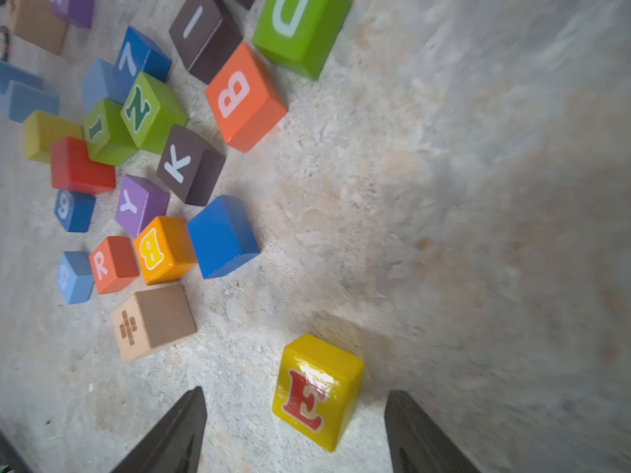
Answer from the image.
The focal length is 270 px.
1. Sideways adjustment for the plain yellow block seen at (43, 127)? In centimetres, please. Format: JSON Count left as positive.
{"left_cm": 19.6}
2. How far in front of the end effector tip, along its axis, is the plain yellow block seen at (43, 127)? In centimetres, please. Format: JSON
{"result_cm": 16.0}
